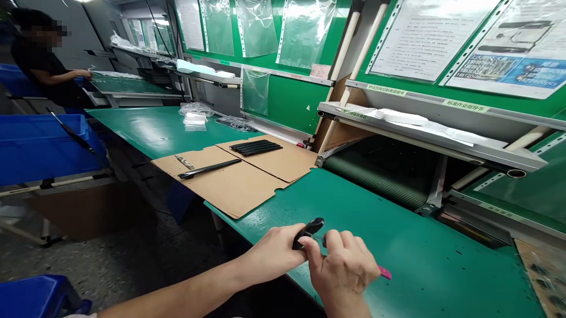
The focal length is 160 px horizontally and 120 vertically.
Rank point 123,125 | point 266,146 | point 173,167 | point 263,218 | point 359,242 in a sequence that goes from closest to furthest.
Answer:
point 359,242 → point 263,218 → point 173,167 → point 266,146 → point 123,125

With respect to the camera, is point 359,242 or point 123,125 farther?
point 123,125

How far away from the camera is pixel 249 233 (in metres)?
0.426

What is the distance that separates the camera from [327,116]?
0.616 meters

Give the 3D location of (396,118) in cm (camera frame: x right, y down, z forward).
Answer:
(35.0, -16.7, 46.3)

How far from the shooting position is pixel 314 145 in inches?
36.51

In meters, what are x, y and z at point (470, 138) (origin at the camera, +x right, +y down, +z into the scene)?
(0.486, -0.072, 0.364)

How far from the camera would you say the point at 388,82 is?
53.5cm

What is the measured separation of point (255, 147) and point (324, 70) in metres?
0.558

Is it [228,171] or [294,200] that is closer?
[294,200]

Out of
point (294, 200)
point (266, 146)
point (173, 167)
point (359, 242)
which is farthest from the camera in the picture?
point (266, 146)

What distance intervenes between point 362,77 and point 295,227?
0.702 m

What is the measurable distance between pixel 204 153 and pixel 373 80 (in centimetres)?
128.6

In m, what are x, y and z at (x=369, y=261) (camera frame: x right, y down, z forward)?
(0.120, 0.190, 0.204)

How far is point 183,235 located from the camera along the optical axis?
127.8cm

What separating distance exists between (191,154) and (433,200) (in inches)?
59.43

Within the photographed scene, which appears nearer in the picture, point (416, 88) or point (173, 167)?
point (416, 88)

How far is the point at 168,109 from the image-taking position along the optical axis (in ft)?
4.766

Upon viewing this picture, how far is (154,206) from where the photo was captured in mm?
1511

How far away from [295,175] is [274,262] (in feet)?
1.570

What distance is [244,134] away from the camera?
107.2cm

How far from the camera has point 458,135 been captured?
0.375 metres

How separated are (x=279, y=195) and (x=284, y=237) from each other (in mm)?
324
